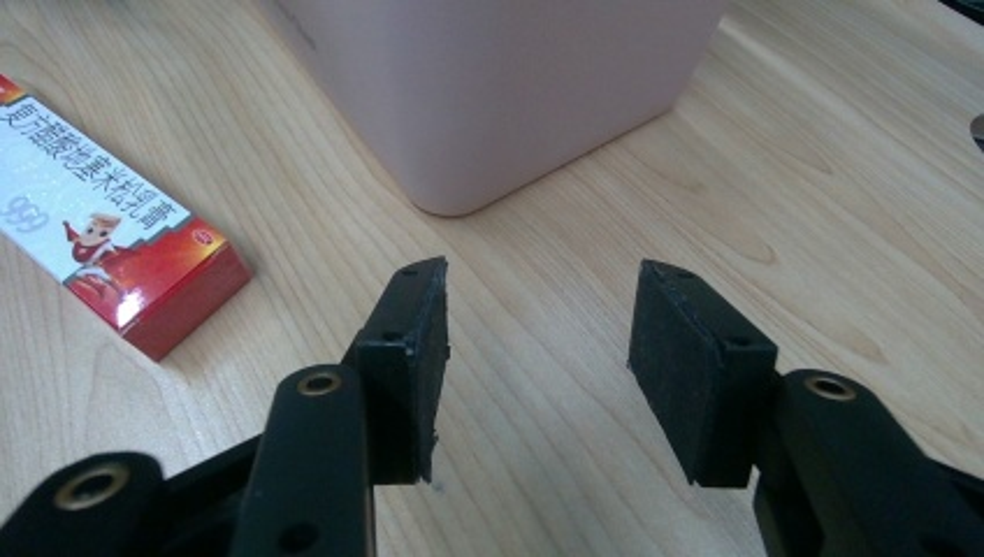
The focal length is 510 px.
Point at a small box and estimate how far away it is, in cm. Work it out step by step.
Location: (135, 254)
Endpoints: (53, 272), (129, 170)
Apparent size = √((129 − 53)² + (272 − 170)²) = 127 px
True size ≈ 3.9 cm
Depth = focal length × true size ÷ apparent size = 510 × 3.9 ÷ 127 = 15.7 cm
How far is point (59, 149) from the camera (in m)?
0.167
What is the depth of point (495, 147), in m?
0.171
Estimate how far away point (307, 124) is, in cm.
21.5
